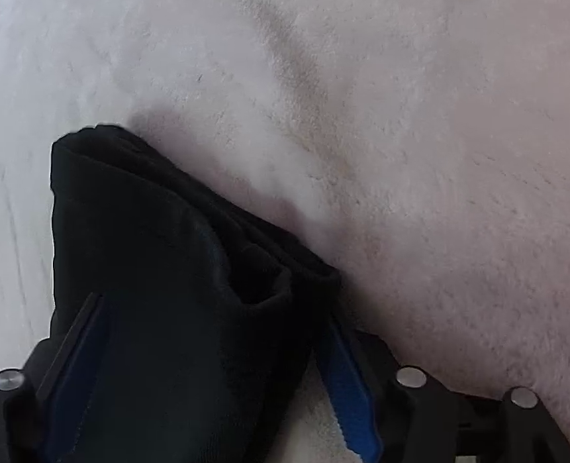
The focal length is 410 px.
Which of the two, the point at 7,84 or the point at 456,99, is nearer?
the point at 456,99

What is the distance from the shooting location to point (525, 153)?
70 mm

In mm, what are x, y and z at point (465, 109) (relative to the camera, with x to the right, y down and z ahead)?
(39, -25, 78)

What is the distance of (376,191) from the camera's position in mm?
94

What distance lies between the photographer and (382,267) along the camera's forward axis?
9.5 cm

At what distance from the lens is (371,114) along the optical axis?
0.094m

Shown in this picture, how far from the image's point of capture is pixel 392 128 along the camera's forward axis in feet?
0.296

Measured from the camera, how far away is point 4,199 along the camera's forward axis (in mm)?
356

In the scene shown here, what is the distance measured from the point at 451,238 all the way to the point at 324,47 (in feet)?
0.194

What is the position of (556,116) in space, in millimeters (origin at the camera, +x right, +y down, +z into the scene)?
(55, -20, 65)

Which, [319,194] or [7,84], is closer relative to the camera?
[319,194]

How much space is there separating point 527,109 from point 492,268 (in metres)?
0.033

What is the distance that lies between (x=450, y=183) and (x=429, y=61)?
0.091ft

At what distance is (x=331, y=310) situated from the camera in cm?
10.2

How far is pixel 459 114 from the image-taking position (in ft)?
0.260

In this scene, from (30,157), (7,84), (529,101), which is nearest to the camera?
(529,101)

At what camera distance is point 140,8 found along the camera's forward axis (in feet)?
0.541

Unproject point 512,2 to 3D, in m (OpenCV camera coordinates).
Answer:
(0.052, -0.046, 0.068)

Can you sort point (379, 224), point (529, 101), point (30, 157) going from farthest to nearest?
point (30, 157), point (379, 224), point (529, 101)

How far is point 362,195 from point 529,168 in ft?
0.134

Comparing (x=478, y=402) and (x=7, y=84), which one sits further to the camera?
(x=7, y=84)

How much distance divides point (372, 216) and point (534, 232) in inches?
1.54
